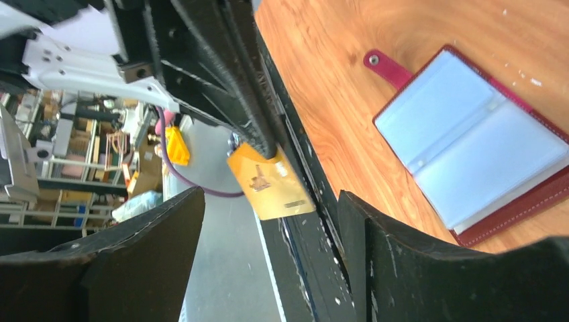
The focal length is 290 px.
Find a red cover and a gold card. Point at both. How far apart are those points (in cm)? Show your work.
Red cover: at (548, 194), depth ≈ 19.4 cm
Gold card: at (277, 196), depth ≈ 17.1 cm
Difference across the image ≈ 18.4 cm
Depth difference = 19.4 - 17.1 = 2.3 cm
Distance = √(difference across the image² + depth difference²) = √(18.4² + 2.3²) = 18.5 cm
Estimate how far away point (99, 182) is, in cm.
443.6
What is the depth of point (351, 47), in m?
0.376
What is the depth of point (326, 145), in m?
0.381
